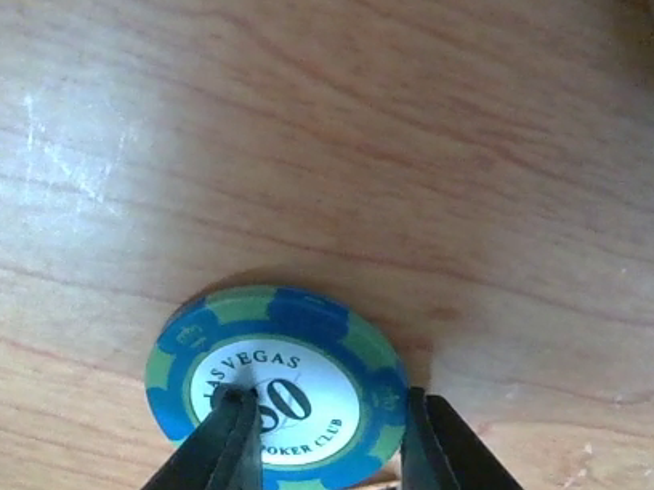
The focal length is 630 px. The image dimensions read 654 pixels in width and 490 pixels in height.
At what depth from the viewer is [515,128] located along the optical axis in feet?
0.257

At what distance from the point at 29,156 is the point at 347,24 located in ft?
0.145

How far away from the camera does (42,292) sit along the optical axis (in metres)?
0.091

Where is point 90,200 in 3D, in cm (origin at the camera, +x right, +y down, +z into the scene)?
(-3.2, -0.6, 8.4)

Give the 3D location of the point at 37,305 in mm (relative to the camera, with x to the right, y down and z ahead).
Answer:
(-42, 9, 92)

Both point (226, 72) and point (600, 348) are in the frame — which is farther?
point (600, 348)

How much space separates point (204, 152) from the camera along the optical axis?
0.080 meters

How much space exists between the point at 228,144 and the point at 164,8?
0.018 m

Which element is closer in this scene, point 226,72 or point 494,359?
point 226,72

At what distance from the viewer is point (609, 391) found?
0.101 meters

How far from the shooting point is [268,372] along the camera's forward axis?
0.091 metres

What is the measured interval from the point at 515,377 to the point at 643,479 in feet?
0.115

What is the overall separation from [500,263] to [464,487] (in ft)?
0.111

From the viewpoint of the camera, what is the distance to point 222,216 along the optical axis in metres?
0.085

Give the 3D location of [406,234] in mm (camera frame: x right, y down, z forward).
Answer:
(11, -2, 86)

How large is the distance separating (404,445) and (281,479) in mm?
22

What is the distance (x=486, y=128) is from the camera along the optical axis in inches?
3.09

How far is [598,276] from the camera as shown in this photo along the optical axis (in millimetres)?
90

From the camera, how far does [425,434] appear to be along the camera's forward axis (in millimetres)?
79

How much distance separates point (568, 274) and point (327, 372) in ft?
0.121

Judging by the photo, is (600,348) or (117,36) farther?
(600,348)
